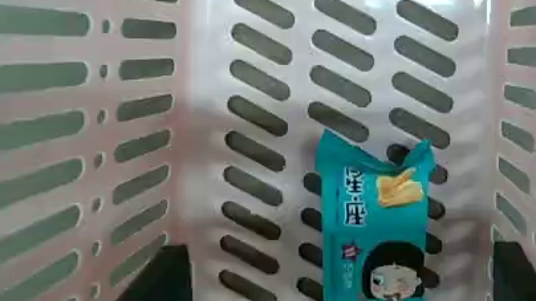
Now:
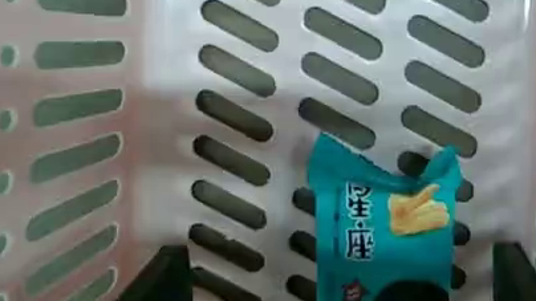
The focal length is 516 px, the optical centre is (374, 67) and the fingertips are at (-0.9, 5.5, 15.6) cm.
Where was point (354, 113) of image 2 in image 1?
[352, 113]
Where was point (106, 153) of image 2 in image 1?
[162, 143]
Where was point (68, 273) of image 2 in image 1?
[136, 233]
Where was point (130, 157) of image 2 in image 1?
[178, 147]
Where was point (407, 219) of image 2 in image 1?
[391, 194]
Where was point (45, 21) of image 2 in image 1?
[125, 46]
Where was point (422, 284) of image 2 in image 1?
[403, 244]
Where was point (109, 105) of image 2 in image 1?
[164, 106]
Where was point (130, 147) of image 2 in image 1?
[178, 140]
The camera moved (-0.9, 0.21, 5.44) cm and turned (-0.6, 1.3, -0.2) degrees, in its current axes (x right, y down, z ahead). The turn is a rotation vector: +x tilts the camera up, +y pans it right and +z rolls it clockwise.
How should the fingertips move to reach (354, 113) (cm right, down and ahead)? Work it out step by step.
In image 1: (352, 113)
Lens distortion: small
Corrected for the turn = (352, 113) rotated by (0.6, -1.3, 0.2) degrees = (340, 108)
Shift in x = 340 - 354 = -14 px
Pixels from centre = 340 - 374 = -34 px
Depth = (focal length · move right - pixels from centre · move ahead) / shift = (516 · (-0.9) - (-34) · 5.44) / (-14) = (-464.4 - (-184.96)) / (-14) = -279.44 / (-14) = 20.0 cm
Right of the camera = (x - centre x) · depth / focal length = (354 - 374) · 20.0 / 516 = -0.8 cm
Down from the camera = (y - centre y) · depth / focal length = (113 - 67) · 20.0 / 516 = 1.8 cm
From the fingertips = (right, down, depth) - fingertips = (-0.8, 1.8, 20.0) - (-0.9, 5.5, 15.6) = (0.1, -3.7, 4.4) cm
Between the fingers? no
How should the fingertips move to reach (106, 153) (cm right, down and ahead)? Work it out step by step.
In image 1: (162, 143)
Lens distortion: small
Corrected for the turn = (162, 143) rotated by (0.6, -1.3, 0.2) degrees = (148, 137)
Shift in x = 148 - 106 = 42 px
Pixels from centre = 148 - 374 = -226 px
Depth = (focal length · move right - pixels from centre · move ahead) / shift = (516 · (-0.9) - (-226) · 5.44) / 42 = (-464.4 - (-1229.44)) / 42 = 765.04 / 42 = 18.2 cm
Right of the camera = (x - centre x) · depth / focal length = (106 - 374) · 18.2 / 516 = -9.5 cm
Down from the camera = (y - centre y) · depth / focal length = (153 - 67) · 18.2 / 516 = 3.0 cm
From the fingertips = (right, down, depth) - fingertips = (-9.5, 3.0, 18.2) - (-0.9, 5.5, 15.6) = (-8.6, -2.5, 2.6) cm
Between the fingers? no
